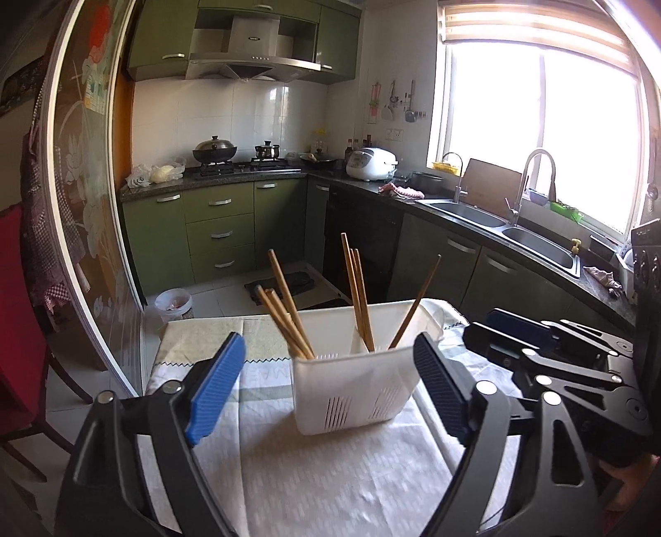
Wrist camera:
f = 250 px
<question>Give me the depth of the single stick at (413, 306). I need it in centimeters. Return JSON.</question>
<answer>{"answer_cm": 25.0}</answer>
<question>Give me the depth of the spot at pixel (258, 89). I need it in centimeters. Return JSON.</question>
<answer>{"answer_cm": 165.7}</answer>
<question>Give me the depth of the white plastic holder at (355, 393). I need it in centimeters. Return JSON.</question>
<answer>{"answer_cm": 22.4}</answer>
<question>Give me the depth of the spot at pixel (350, 54). I need it in centimeters. Return JSON.</question>
<answer>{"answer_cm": 152.3}</answer>
<question>Give me the depth of the cloth-covered table at (331, 475). I need it in centimeters. Return JSON.</question>
<answer>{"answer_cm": 21.8}</answer>
<question>Give me the depth of the spot at pixel (127, 249). I need it in centimeters. Return JSON.</question>
<answer>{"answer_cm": 121.6}</answer>
